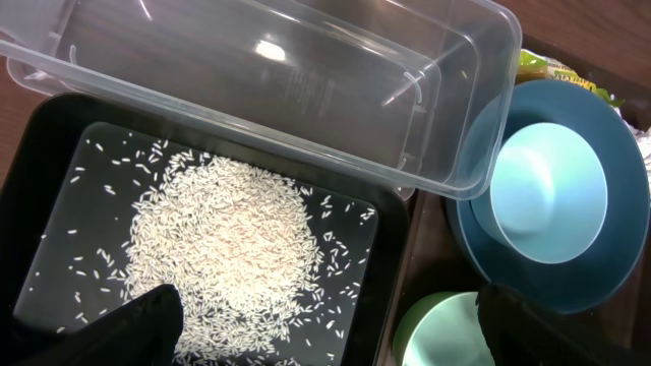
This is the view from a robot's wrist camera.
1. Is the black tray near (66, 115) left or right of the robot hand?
Left
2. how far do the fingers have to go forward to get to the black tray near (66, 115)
Roughly 6.3 inches
